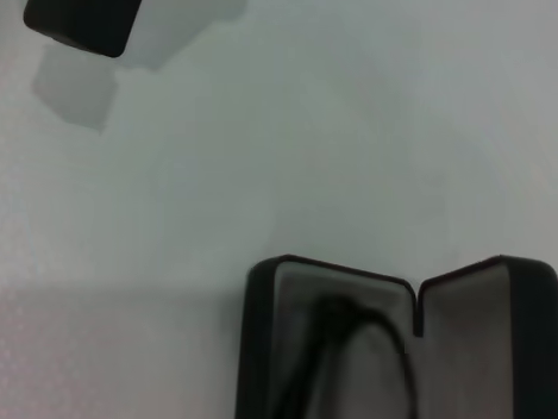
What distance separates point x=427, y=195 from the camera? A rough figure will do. approximately 32cm
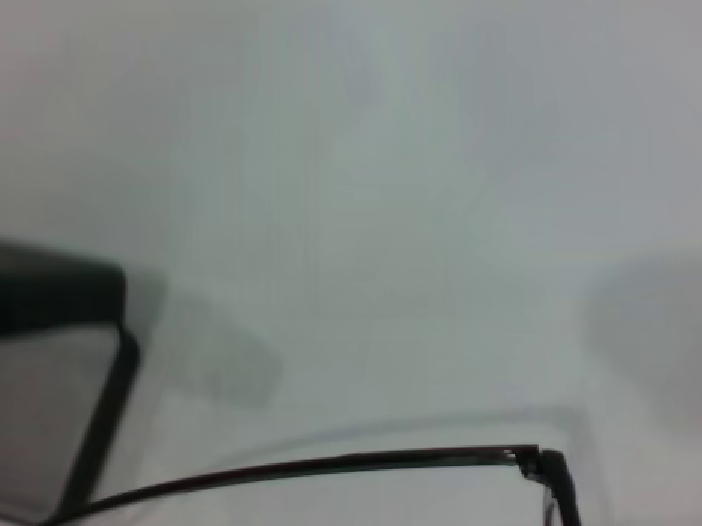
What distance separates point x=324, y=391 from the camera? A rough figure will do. approximately 29cm
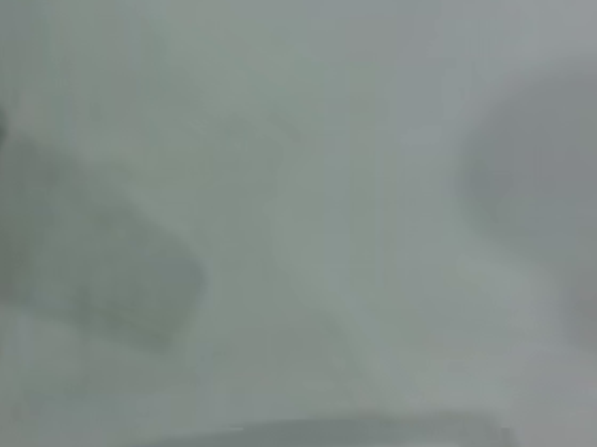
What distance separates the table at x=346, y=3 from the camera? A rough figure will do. approximately 26cm
